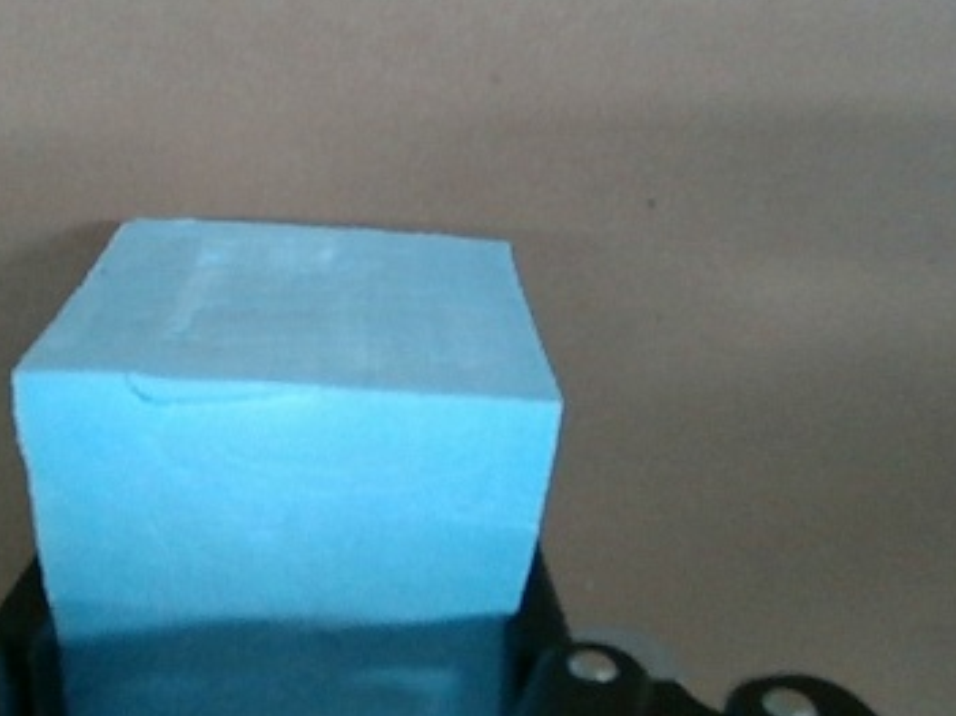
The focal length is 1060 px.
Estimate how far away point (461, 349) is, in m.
0.132
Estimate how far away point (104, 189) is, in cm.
18.4
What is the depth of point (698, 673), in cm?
22.0
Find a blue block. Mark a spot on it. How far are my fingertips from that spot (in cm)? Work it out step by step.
Where the fingertips would meet: pixel (296, 609), depth ≈ 16.4 cm
Blue block: pixel (290, 428), depth ≈ 11.4 cm
Forward = object depth − fingertip depth = 11.4 − 16.4 = -5.0 cm
Right of the fingertips ≈ 0.2 cm
Down from the fingertips ≈ -3.9 cm
Total distance = √(forward² + right² + down²) = √((-5.0)² + 0.2² + (-3.9)²) = 6.3 cm
